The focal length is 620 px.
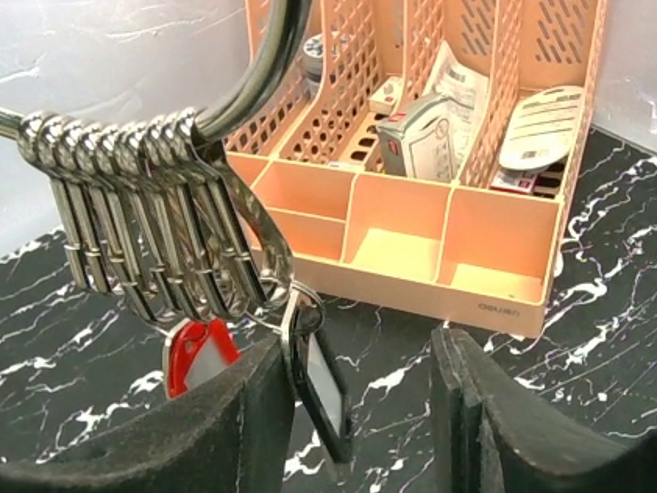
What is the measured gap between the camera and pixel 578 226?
1.746 ft

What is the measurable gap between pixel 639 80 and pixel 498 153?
160mm

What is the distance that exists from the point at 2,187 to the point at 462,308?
47.5cm

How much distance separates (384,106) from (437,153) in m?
0.21

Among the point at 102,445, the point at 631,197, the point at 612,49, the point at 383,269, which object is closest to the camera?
the point at 102,445

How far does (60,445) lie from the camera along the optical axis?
477 millimetres

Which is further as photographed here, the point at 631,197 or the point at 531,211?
the point at 631,197

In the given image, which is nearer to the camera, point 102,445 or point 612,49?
point 102,445

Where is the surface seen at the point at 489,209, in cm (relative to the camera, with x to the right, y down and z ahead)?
(12.4, -2.8, 46.6)

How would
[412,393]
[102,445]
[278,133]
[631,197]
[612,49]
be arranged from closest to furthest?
[102,445] → [412,393] → [631,197] → [612,49] → [278,133]

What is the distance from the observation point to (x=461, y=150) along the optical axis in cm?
53.0

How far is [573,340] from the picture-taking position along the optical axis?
451 mm

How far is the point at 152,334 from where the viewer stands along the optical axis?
537mm

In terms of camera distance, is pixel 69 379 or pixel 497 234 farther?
pixel 69 379

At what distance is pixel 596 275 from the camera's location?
490mm

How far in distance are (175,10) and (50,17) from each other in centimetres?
11.9

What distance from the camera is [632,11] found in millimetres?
565

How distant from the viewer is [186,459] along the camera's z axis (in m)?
0.07

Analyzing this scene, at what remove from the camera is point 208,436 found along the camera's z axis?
82 mm

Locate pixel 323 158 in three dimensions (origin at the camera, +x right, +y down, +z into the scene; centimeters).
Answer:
(-0.3, -9.0, 63.9)

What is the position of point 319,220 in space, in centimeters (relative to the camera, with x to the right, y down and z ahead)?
(-0.7, -2.1, 51.1)

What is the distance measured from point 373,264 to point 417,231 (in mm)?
47

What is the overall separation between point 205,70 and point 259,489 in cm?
65.5
